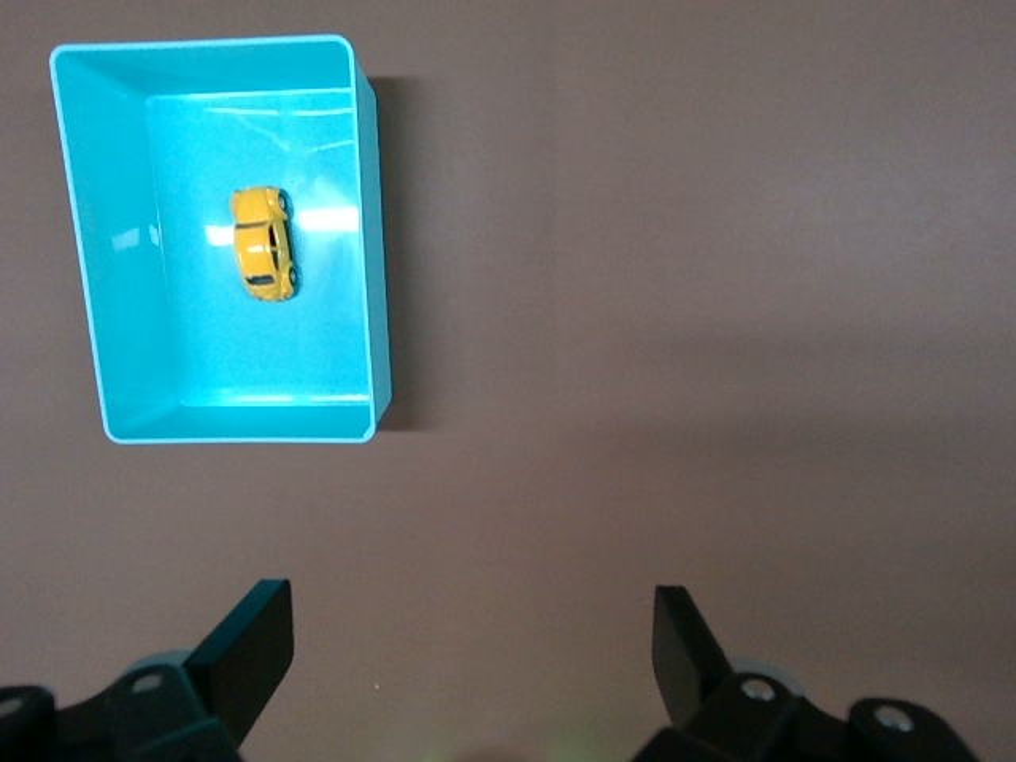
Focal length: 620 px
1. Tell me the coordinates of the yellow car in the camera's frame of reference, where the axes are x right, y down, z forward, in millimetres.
(-230, -140, 557)
